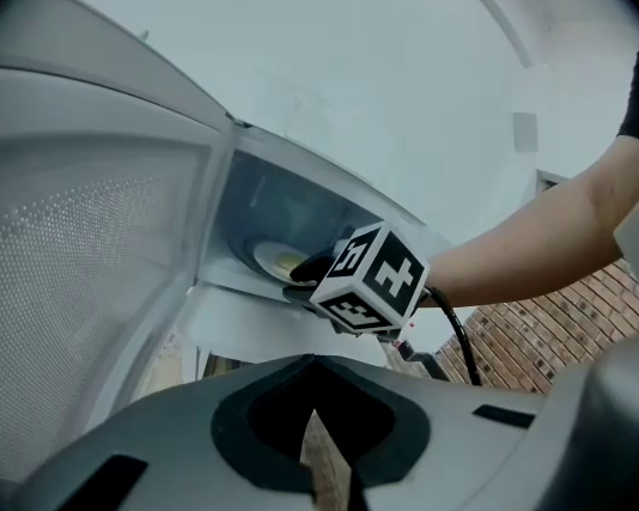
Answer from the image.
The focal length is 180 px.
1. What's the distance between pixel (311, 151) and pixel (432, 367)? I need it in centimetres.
137.8cm.
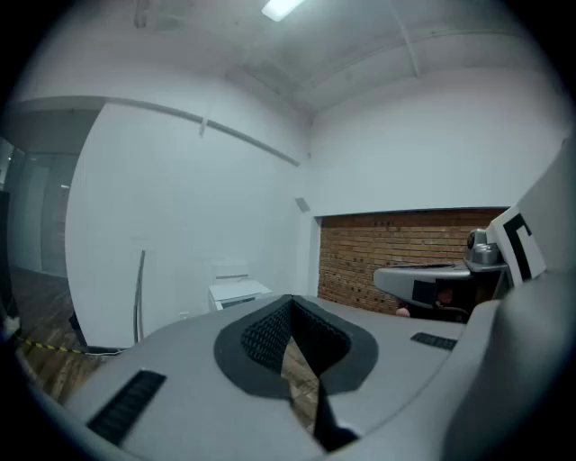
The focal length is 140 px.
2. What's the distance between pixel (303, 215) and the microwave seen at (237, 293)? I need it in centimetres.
124.7cm.
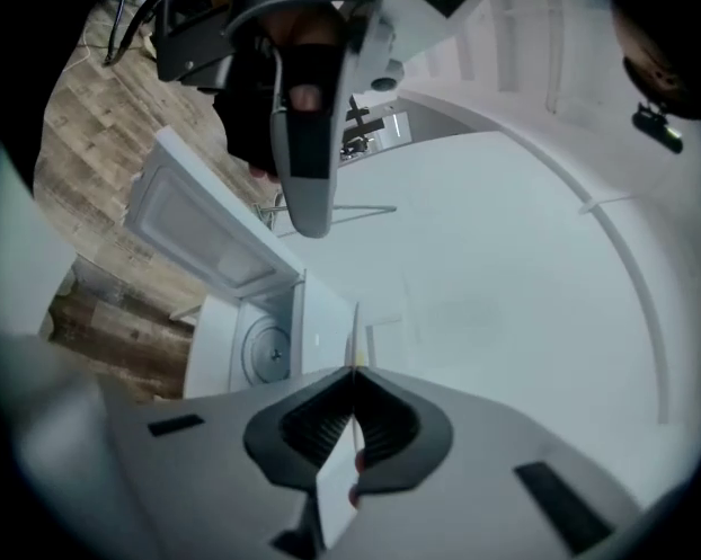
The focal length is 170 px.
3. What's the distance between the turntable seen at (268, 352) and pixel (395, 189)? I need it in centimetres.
99.2cm.
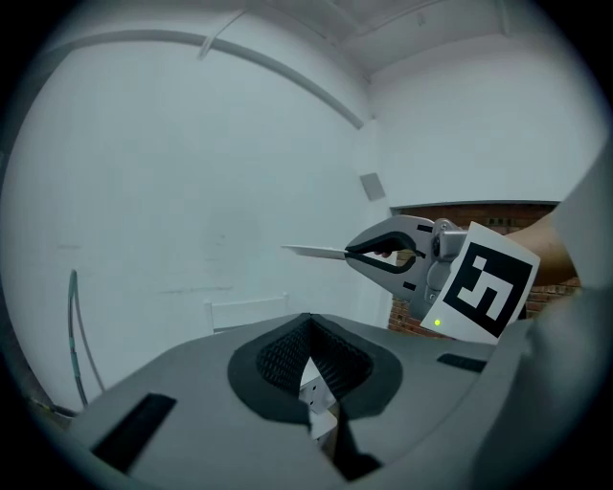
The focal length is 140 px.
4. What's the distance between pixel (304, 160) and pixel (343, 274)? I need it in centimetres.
73.0cm.
